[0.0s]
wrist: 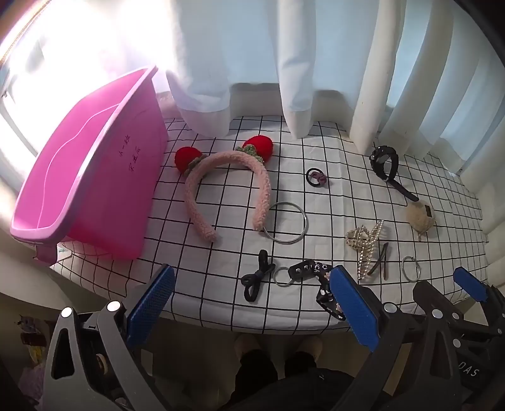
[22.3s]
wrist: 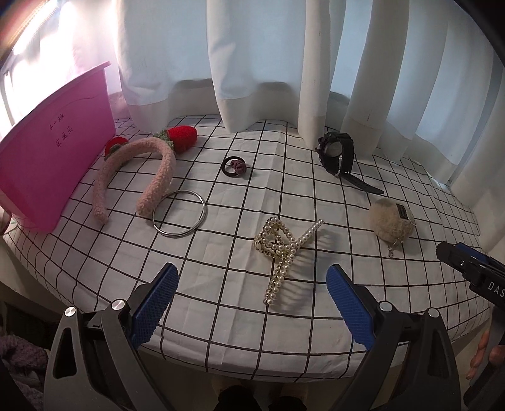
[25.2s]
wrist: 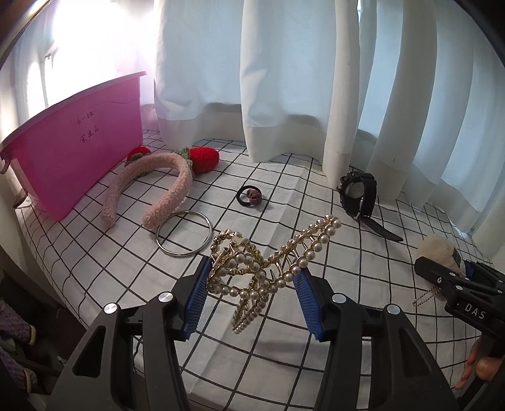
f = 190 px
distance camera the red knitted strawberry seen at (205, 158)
Roughly 30.7 centimetres
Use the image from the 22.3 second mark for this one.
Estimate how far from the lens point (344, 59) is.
Roughly 27.1 centimetres
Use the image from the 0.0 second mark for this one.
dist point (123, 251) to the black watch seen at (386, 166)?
Roughly 54.8 centimetres
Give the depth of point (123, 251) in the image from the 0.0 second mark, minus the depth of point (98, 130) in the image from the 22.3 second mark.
-4.4 centimetres
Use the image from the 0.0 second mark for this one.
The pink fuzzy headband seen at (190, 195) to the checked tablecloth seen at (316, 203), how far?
Roughly 21.4 centimetres
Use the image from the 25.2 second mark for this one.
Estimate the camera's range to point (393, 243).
Roughly 23.4 centimetres
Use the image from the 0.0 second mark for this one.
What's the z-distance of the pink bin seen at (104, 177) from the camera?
Roughly 18.2 centimetres
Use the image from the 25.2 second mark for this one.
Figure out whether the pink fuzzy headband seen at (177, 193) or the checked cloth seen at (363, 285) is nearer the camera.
The checked cloth
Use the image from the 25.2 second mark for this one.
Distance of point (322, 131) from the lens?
Roughly 35.3 centimetres
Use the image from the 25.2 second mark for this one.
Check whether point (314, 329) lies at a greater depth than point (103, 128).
No
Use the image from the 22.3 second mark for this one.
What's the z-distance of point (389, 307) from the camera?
Roughly 6.1 centimetres
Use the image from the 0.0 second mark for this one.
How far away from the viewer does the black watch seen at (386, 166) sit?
Roughly 36.1 centimetres
